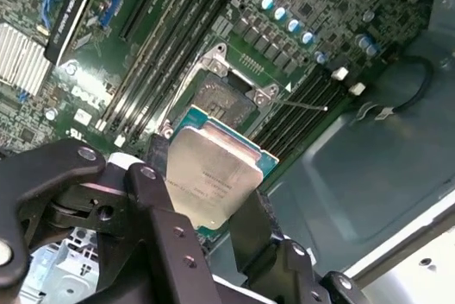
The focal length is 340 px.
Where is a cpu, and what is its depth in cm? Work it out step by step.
Location: (215, 175)
Edge pixels: (168, 148), (245, 199)
Size in pixels = √((245 − 168)² + (199 − 148)²) = 92 px
Physical size ≈ 4.1 cm
Distance = focal length × physical size / size in pixels = 340 × 4.1 / 92 = 15.2 cm
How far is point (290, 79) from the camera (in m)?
0.28
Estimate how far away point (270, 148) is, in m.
0.32
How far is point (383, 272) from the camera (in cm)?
19.8
